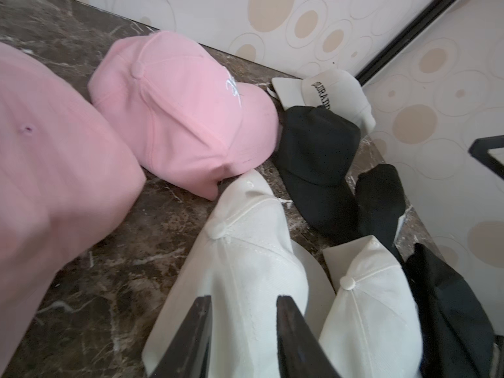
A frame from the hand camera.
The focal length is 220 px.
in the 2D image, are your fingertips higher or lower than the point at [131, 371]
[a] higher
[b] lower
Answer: a
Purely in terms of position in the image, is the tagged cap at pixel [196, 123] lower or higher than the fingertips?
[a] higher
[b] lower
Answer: a
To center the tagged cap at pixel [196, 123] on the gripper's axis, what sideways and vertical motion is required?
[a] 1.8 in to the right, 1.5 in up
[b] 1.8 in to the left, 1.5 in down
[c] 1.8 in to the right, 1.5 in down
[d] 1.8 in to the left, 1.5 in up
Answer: d
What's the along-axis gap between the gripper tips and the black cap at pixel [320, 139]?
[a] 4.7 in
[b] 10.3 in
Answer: b
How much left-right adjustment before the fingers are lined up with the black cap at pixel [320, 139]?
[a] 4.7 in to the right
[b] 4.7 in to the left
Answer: a
